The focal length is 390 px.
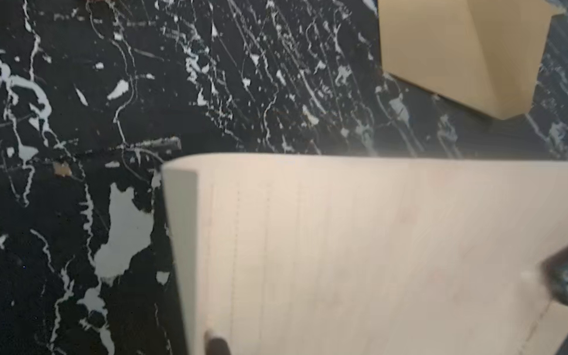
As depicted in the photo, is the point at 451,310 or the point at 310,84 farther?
the point at 310,84

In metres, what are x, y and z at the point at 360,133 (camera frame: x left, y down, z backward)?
(-0.048, -0.028, -0.273)

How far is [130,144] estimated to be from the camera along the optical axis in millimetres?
189

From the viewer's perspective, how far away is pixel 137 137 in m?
0.193

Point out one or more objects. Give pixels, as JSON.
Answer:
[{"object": "sheet", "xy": [358, 282]}]

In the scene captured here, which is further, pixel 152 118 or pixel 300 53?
pixel 300 53

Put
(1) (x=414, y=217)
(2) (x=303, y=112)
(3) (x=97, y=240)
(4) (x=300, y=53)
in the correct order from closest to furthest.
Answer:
(1) (x=414, y=217) → (3) (x=97, y=240) → (2) (x=303, y=112) → (4) (x=300, y=53)

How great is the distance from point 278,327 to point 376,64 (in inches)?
9.44

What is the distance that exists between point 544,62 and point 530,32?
0.085m

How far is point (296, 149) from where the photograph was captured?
9.51 inches

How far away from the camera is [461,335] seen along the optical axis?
0.164 meters

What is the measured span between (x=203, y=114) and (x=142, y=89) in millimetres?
36

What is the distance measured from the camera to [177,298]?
174 mm

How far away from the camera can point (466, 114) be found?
1.115 ft

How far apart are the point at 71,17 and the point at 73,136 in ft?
0.244

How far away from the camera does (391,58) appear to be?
325 mm

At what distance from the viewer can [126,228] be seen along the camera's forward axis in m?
0.173

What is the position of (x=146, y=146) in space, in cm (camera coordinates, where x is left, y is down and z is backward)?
(7.2, -1.5, -19.3)
